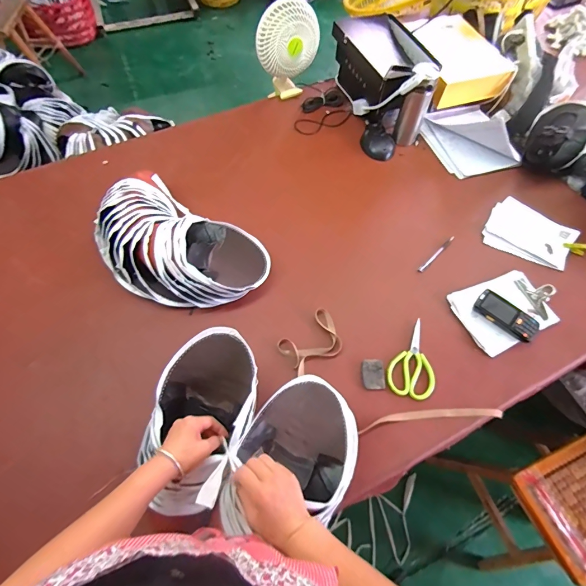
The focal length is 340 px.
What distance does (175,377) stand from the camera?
66.0 cm

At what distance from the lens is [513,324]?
0.82 metres

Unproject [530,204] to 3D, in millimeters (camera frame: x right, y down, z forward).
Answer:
(719, -266, 1041)

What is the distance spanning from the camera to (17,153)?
1.35 m

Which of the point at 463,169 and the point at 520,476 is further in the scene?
the point at 463,169

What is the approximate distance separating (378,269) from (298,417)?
1.541ft

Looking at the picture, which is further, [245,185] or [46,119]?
[46,119]

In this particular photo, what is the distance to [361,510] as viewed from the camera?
1289mm

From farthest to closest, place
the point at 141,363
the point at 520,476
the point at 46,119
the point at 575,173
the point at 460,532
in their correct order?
the point at 46,119 → the point at 460,532 → the point at 575,173 → the point at 520,476 → the point at 141,363

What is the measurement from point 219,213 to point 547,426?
1554 millimetres

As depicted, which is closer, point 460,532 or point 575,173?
point 575,173

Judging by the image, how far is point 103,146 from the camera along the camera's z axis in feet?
3.86

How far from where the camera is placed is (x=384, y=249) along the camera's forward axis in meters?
0.97

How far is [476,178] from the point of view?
1.10 meters

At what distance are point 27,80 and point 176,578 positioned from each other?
189.4 cm

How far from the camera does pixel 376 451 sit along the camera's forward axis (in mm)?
708

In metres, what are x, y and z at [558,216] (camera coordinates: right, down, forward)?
(0.785, -0.227, 1.016)

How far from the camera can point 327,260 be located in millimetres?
954

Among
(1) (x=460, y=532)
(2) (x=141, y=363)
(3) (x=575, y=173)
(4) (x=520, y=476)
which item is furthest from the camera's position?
(1) (x=460, y=532)

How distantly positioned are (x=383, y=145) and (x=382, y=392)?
80.5 cm

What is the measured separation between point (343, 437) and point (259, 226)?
2.065ft

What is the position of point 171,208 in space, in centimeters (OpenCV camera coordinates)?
(-32.3, -22.4, 91.9)

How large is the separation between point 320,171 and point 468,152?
51.3 cm
